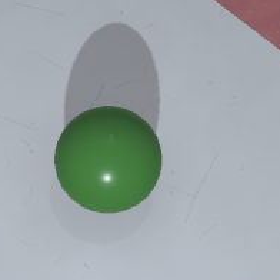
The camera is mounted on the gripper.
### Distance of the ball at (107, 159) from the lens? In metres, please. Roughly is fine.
0.27

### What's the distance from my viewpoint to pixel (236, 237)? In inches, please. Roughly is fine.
13

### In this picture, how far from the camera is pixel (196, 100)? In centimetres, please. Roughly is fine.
37

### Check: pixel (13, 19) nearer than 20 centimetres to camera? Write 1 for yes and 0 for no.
0

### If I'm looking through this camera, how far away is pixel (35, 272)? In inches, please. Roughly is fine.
12

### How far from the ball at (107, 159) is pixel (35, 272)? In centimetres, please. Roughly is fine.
9

